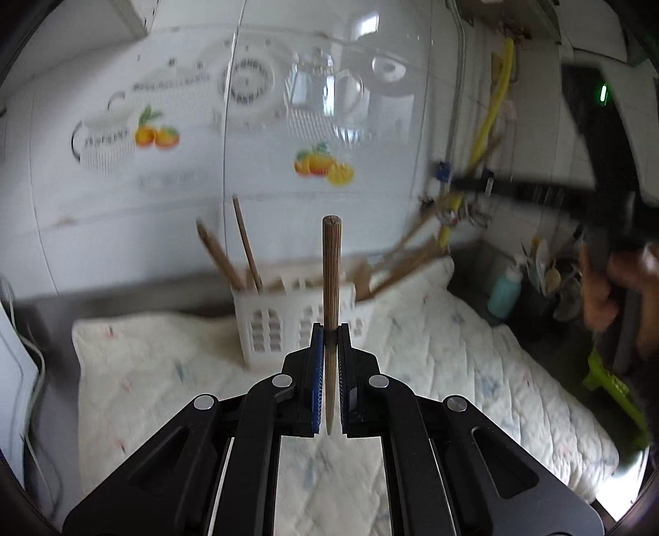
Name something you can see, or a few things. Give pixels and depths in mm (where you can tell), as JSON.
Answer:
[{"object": "wooden chopstick", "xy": [332, 264]}, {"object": "white slotted utensil basket", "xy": [268, 326], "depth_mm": 302}, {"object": "white quilted cloth", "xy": [453, 363], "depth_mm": 385}]

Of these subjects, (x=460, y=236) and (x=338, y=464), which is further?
(x=460, y=236)

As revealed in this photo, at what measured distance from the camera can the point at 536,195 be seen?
0.101 meters

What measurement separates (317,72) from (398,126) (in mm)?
169

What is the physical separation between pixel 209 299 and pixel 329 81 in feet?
1.201

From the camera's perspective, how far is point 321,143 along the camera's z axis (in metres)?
0.340

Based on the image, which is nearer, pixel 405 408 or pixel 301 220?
pixel 405 408

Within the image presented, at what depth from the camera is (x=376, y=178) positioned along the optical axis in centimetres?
40.9

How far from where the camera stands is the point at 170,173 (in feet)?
0.870

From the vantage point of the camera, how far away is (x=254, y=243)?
369 mm

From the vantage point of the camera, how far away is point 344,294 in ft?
1.032

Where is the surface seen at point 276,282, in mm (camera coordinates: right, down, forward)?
(-76, 21, 339)

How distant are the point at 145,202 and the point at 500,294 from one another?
718mm

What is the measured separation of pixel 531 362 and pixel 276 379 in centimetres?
54.7

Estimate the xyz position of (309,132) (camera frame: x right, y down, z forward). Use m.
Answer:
(-0.032, -0.190, 0.324)

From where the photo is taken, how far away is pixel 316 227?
0.405 meters

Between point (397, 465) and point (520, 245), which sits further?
point (520, 245)

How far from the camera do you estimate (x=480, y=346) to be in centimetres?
42.0
